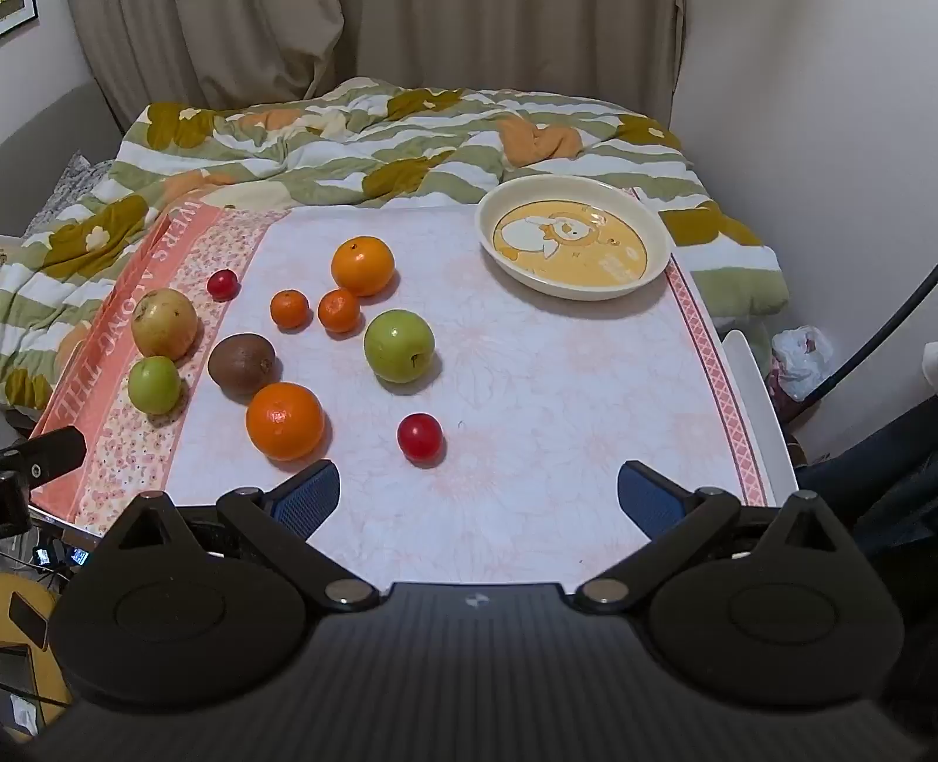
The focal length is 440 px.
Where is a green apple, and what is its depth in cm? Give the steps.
Position in the image: (398, 337)
Endpoints: (398, 309), (398, 383)
Apparent size = 383 − 309 = 74 px
Actual size ≈ 5.4 cm
Depth = focal length × actual size / apparent size = 440 × 5.4 / 74 = 32.1 cm
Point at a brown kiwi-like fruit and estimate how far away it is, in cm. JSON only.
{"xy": [242, 363], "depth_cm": 31.3}
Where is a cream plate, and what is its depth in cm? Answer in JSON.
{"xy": [581, 239], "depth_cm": 44.7}
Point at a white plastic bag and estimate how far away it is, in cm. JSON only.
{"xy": [802, 353], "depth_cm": 69.3}
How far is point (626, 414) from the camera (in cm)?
32.6
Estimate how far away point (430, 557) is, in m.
0.261
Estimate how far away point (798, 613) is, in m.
0.040
